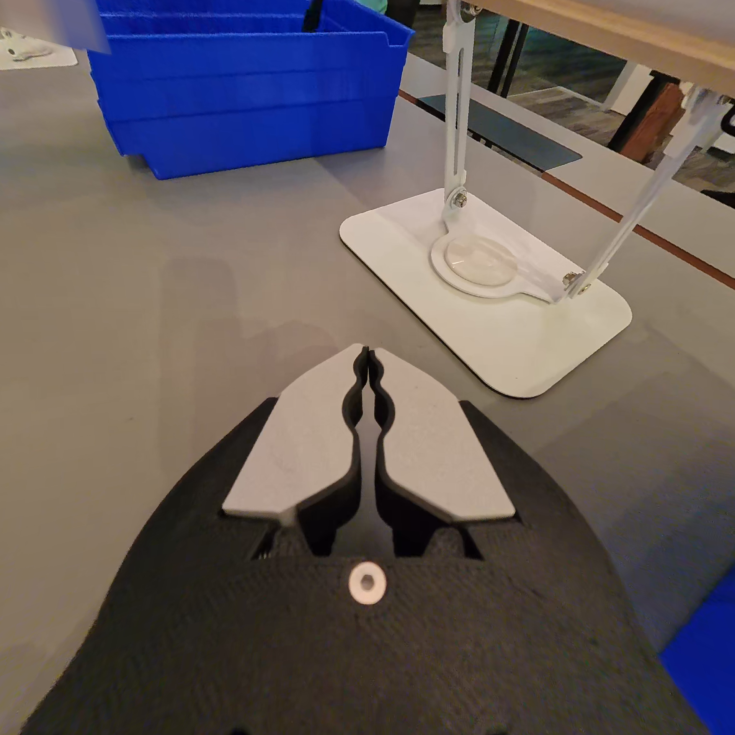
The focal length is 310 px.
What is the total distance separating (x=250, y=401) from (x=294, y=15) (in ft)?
1.701

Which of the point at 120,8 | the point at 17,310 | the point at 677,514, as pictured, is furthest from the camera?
the point at 120,8

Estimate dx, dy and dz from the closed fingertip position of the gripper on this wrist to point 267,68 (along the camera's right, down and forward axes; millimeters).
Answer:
(-88, -257, 128)

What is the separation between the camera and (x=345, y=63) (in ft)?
0.973

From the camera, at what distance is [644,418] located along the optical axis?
20.5 cm

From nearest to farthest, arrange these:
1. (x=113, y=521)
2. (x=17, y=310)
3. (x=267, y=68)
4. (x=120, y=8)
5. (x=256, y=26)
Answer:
1. (x=113, y=521)
2. (x=17, y=310)
3. (x=267, y=68)
4. (x=120, y=8)
5. (x=256, y=26)

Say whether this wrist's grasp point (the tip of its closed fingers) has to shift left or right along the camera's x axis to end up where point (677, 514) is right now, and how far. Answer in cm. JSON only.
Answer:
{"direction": "right", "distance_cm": 17.3}

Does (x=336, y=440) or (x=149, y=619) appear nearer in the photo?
(x=149, y=619)

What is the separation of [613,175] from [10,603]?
0.644 meters

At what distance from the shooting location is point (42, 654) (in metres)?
0.121

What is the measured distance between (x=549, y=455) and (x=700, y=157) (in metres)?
3.964

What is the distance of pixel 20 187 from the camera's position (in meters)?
0.280

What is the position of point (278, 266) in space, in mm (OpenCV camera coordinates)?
(-73, -84, 255)

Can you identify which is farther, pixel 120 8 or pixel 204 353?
pixel 120 8

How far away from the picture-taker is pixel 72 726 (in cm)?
3.8

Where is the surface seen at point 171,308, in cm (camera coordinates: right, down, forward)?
(-14.0, -4.2, 22.1)

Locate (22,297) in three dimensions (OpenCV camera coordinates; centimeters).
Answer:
(-23.9, -4.8, 21.4)

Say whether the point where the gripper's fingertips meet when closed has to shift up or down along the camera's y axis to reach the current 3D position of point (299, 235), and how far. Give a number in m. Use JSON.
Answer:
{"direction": "up", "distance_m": 0.112}

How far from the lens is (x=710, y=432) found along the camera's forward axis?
203mm

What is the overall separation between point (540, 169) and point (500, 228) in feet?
0.573

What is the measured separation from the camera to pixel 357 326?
0.227 metres

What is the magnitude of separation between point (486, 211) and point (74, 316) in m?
0.365

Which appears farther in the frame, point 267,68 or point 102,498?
point 267,68

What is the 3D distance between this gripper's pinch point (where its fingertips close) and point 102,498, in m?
0.149

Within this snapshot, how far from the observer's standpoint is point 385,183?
1.125 feet

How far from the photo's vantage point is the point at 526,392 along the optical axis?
203mm

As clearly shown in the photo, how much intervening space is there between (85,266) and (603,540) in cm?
38.6
